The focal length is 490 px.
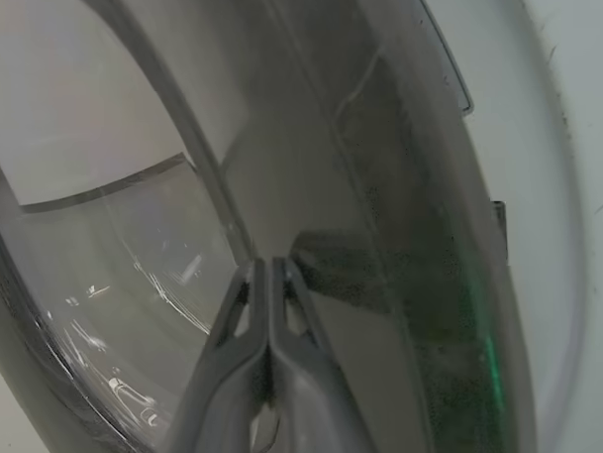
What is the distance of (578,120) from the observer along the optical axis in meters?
0.16

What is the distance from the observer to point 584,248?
178mm

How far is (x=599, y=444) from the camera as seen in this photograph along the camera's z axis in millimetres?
194

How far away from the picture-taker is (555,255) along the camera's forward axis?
0.609ft

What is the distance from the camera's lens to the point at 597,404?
191 mm

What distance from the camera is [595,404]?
192mm
